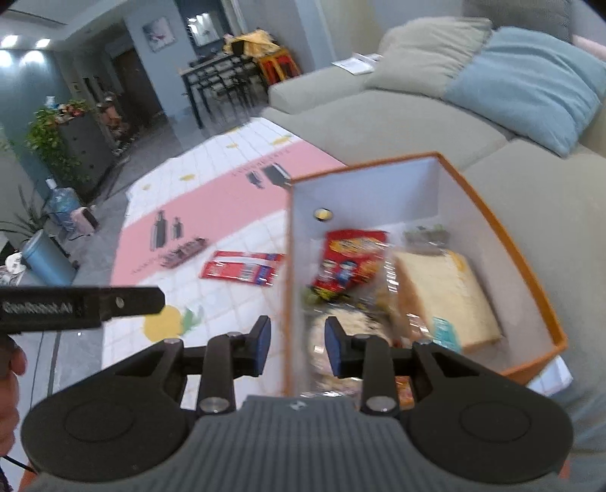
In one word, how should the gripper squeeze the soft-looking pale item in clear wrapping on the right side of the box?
Gently
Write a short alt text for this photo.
A black gripper faces a table holding an open box of packaged items, with a sofa alongside in a living room.
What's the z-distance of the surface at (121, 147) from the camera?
359.4 cm
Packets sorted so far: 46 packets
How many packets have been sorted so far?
So far, 46 packets have been sorted.
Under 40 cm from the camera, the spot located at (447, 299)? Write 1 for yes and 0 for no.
1
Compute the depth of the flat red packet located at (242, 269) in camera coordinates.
42.8 cm
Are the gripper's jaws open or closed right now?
Open
